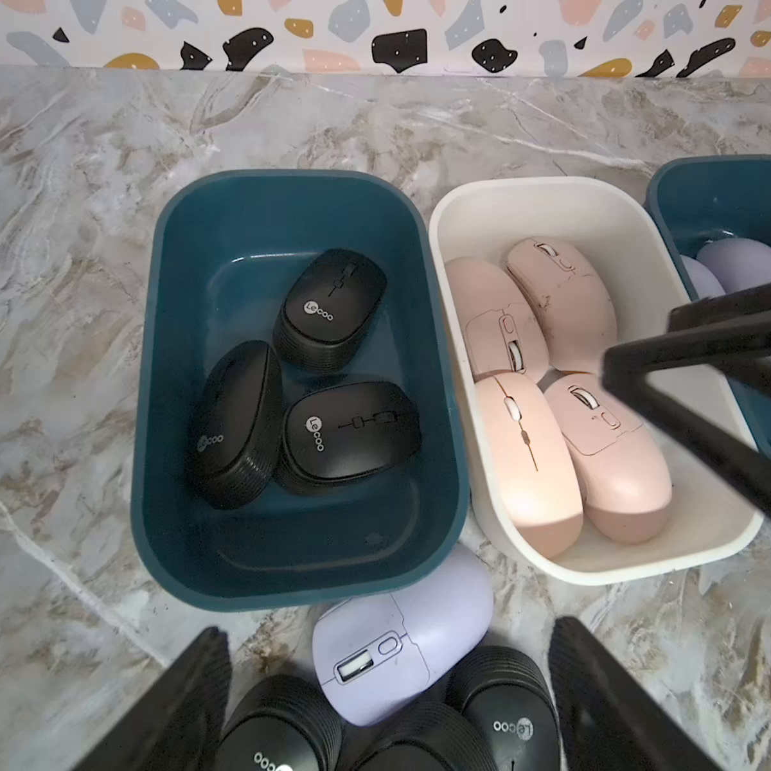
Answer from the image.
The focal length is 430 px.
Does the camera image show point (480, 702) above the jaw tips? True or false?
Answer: False.
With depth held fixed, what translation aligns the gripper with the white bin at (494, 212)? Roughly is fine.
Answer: Slide 82 millimeters right and 60 millimeters up.
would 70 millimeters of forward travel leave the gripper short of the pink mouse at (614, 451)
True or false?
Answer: True.
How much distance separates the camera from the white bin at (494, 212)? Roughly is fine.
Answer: Around 316 millimeters.
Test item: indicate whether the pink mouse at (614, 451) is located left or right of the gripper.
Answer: Right, judging by the image.
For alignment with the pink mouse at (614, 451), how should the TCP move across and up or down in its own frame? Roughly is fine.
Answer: The gripper should go 144 millimeters right and 59 millimeters down.
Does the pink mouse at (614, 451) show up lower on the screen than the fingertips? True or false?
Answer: False.
